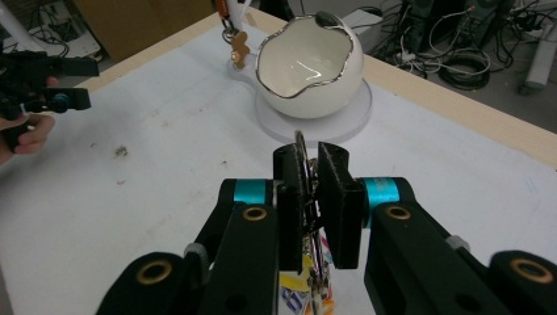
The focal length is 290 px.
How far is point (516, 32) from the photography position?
1511 mm

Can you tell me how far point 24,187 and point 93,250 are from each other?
0.547ft

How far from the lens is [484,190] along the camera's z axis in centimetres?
30.8

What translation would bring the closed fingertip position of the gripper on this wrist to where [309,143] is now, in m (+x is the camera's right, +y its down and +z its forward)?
(0.030, -0.023, 0.252)

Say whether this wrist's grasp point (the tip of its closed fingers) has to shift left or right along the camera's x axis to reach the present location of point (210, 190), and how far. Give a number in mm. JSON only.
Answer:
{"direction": "left", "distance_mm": 90}

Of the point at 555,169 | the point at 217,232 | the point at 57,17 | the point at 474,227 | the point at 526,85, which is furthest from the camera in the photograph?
the point at 57,17

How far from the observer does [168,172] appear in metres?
0.37

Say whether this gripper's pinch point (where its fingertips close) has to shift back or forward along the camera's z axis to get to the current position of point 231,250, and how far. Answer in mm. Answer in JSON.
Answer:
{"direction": "back", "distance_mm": 55}

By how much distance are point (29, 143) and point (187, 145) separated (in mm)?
191

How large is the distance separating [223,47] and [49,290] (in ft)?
1.45

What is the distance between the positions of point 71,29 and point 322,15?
6.876 ft

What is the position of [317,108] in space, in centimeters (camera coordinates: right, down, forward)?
(4.5, -5.6, 33.2)

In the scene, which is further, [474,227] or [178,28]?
[178,28]

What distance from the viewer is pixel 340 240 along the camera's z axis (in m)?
0.08

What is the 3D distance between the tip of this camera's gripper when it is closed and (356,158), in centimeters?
25.5

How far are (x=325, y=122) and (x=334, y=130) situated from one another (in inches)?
0.71

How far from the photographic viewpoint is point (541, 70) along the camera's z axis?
1.24m

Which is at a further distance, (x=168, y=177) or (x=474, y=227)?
(x=168, y=177)

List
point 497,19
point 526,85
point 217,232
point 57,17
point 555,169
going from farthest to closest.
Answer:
point 57,17 > point 497,19 > point 526,85 > point 555,169 > point 217,232

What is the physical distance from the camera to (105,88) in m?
0.50

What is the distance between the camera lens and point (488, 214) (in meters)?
0.29

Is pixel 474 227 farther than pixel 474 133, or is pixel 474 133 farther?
pixel 474 133

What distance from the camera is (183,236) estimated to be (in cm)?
31.3

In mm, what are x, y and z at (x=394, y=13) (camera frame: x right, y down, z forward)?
(738, -910, 1801)

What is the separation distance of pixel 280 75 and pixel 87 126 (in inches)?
12.29

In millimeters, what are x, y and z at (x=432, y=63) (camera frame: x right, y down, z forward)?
(767, -464, 1410)

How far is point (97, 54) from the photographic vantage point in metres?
1.71
